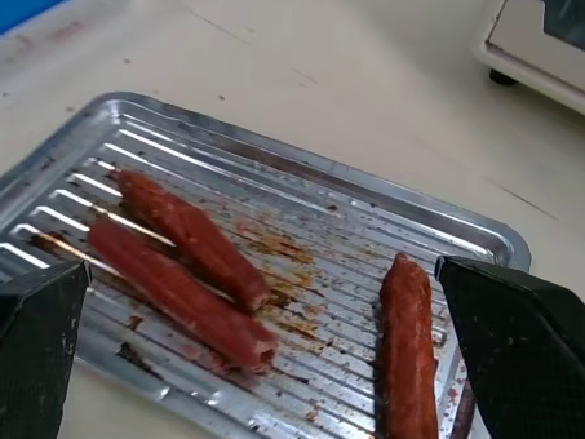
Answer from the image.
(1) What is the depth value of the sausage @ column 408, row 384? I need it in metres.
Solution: 0.180 metres
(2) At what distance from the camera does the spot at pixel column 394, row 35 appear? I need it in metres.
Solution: 0.391 metres
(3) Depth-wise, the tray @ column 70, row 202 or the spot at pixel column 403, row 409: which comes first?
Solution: the spot at pixel column 403, row 409
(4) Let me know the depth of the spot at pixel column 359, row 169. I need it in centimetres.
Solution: 27.1 centimetres
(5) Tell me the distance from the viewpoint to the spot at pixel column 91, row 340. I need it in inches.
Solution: 7.8 inches
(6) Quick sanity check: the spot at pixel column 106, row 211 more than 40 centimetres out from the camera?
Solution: nope
